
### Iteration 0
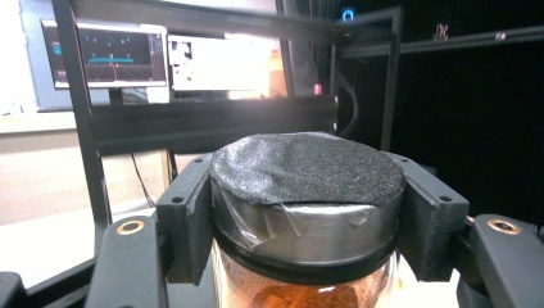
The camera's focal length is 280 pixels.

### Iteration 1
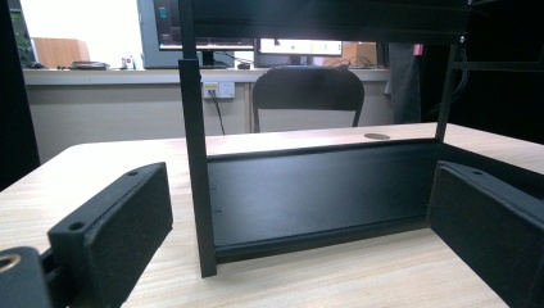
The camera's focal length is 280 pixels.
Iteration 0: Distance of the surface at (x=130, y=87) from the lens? about 1.76 m
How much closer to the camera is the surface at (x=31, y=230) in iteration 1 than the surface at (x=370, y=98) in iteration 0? 1.32 m
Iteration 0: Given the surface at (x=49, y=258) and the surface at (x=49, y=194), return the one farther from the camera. the surface at (x=49, y=194)
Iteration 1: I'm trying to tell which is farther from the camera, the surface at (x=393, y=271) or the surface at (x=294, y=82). the surface at (x=294, y=82)
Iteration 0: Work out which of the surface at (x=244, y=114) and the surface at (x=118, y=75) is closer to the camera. the surface at (x=244, y=114)
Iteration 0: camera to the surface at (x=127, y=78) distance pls about 1.74 m
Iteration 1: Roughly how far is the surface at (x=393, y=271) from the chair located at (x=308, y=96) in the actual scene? about 0.99 m
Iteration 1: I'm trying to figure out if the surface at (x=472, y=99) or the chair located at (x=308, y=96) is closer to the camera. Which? the chair located at (x=308, y=96)
